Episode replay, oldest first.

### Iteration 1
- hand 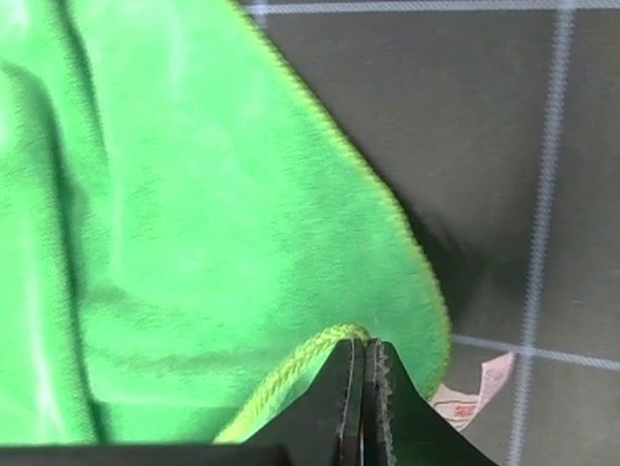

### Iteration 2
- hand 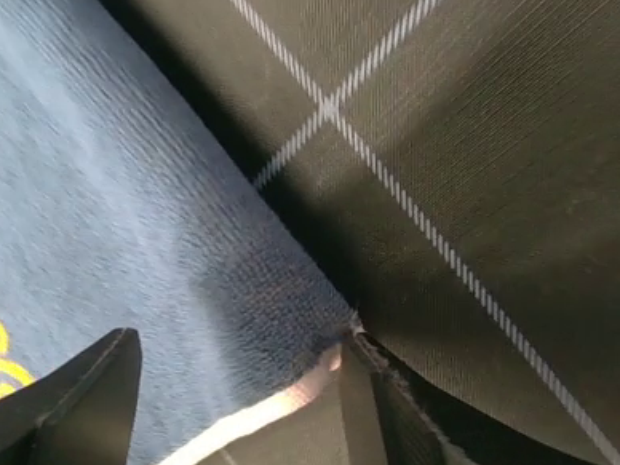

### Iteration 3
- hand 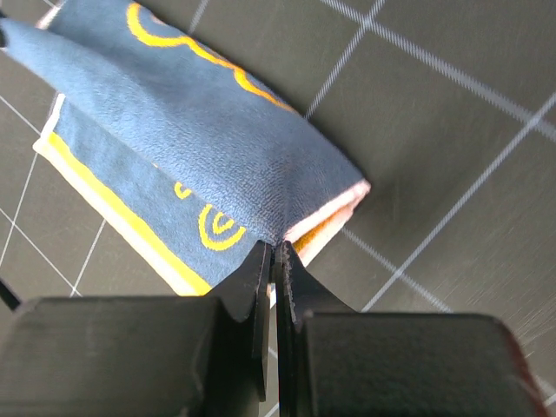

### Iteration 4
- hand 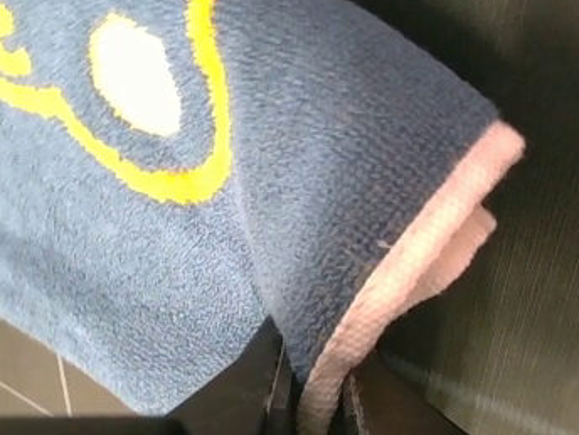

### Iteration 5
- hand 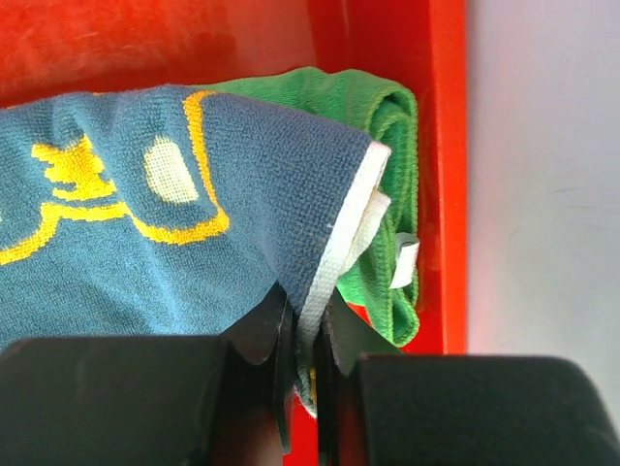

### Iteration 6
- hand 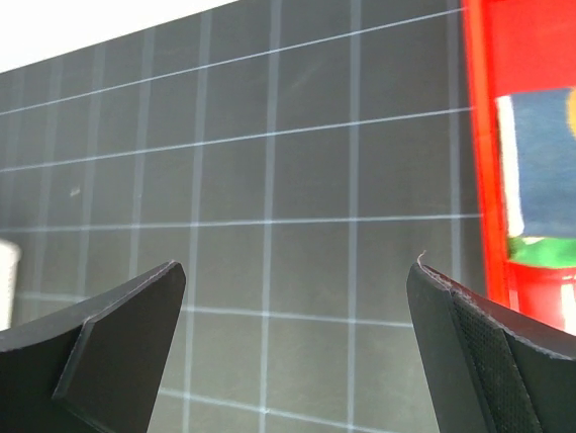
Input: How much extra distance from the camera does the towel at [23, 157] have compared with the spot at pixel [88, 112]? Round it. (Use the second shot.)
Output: 1 inch
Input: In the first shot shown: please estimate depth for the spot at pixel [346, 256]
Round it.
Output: 9 inches
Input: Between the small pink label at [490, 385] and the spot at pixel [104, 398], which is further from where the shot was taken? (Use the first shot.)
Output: the spot at pixel [104, 398]
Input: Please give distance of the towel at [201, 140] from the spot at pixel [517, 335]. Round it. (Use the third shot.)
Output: 8 inches
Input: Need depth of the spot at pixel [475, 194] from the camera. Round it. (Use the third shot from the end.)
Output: 4 inches
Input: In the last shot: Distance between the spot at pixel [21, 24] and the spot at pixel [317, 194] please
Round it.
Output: 22 inches
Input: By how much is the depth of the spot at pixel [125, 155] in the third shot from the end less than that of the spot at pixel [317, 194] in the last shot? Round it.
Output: 11 inches
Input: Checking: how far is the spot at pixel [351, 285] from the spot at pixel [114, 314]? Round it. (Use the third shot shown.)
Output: 8 inches
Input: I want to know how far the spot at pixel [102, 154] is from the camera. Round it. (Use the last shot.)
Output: 24 inches
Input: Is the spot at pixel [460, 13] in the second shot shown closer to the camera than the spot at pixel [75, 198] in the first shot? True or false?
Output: true
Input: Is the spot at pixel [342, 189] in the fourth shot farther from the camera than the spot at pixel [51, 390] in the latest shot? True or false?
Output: true
